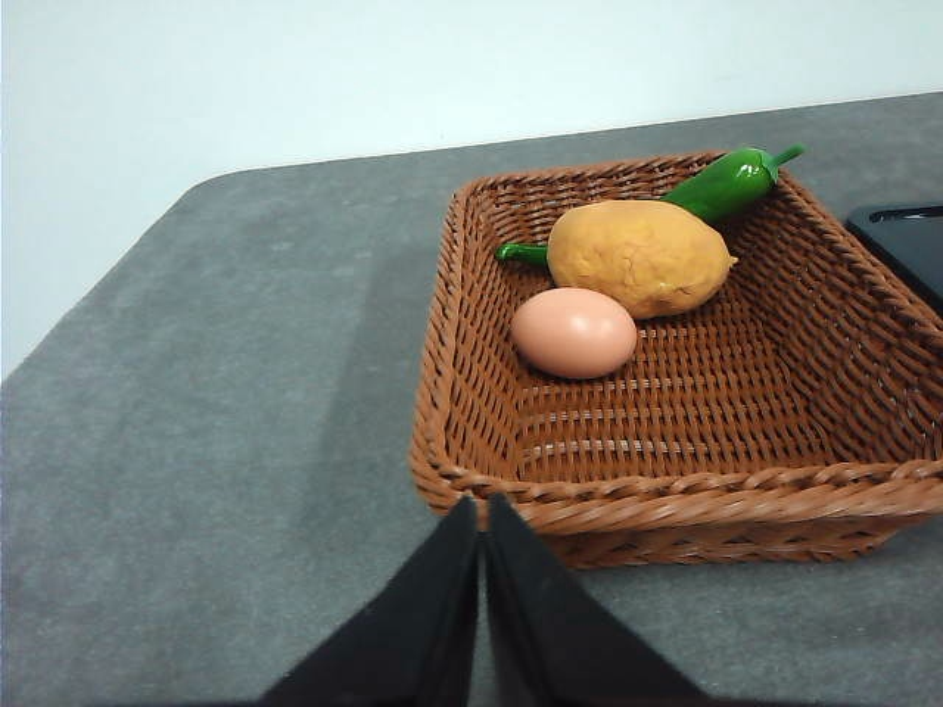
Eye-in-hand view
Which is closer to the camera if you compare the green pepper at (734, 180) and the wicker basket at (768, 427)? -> Of the green pepper at (734, 180) and the wicker basket at (768, 427), nearest the camera position is the wicker basket.
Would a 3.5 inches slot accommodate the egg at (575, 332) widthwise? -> yep
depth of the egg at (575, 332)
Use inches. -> Measured from the camera, the egg at (575, 332) is 12.0 inches away.
